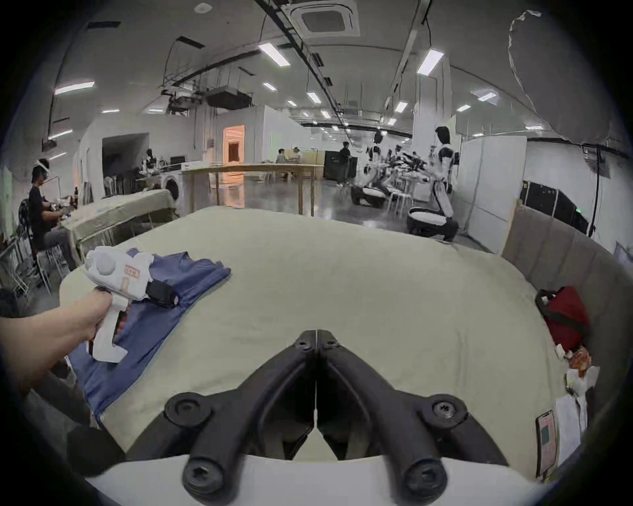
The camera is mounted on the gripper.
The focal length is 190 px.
Would you say pixel (461,240) lies more than 160 centimeters from where the camera is? (yes/no) -> yes
Can you tell how far pixel (209,272) is from the camera? -> 46.3 centimeters
Compute the depth of pixel (210,314) in camera coordinates. -> 35.1 centimeters
Pixel (324,286) nearer to the lens than pixel (185,365)? (yes/no) -> no
closer one? pixel (478,211) / pixel (388,161) -> pixel (478,211)
what is distance between pixel (461,240) and pixel (388,161) -> 204.1 centimeters
